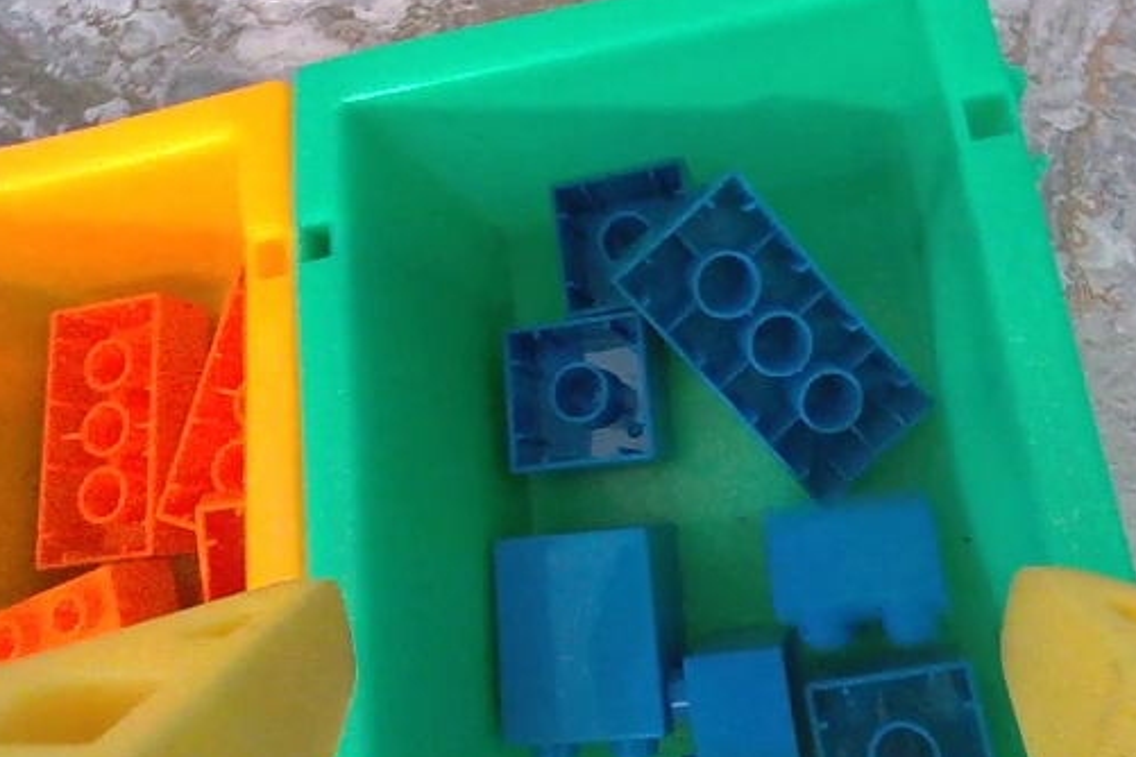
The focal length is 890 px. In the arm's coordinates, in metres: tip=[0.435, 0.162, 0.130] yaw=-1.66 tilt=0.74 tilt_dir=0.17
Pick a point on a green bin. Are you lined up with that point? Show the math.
Green bin: at (620, 78)
Going straight down, the gripper lands at: (776, 573)
Offset right in the picture ~ -0.019 m
Offset up in the picture ~ 0.087 m
Picture right, in the arm's axes = (cos(yaw), sin(yaw)) = (cos(-1.66), sin(-1.66)) = (-0.089, -0.996)
Picture up, in the arm's axes = (-sin(yaw), cos(yaw)) = (0.996, -0.089)
Move = offset right * picture right + offset up * picture up = -0.019 * (-0.089, -0.996) + 0.087 * (0.996, -0.089) = (0.088, 0.011) m
Goal = tip + move = (0.435, 0.162) + (0.088, 0.011) = (0.523, 0.173) m
Length of the move = sqrt(0.088**2 + 0.011**2) = 0.089 m
Lined up (within 0.02 m)? 0.089 >= 0.02, so no
